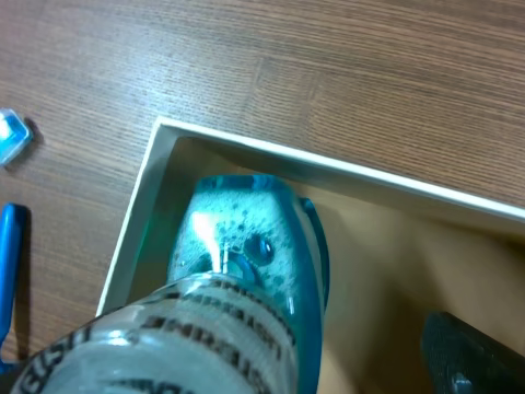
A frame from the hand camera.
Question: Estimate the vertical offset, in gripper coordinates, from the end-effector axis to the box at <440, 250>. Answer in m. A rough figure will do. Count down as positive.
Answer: 0.04

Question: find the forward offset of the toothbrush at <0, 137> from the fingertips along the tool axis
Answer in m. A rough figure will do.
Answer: 0.15

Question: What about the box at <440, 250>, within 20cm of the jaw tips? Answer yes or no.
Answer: yes

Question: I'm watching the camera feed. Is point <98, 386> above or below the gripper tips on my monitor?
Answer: below

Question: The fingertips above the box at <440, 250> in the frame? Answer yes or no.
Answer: no

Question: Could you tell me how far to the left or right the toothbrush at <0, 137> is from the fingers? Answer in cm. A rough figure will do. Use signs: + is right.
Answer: -19

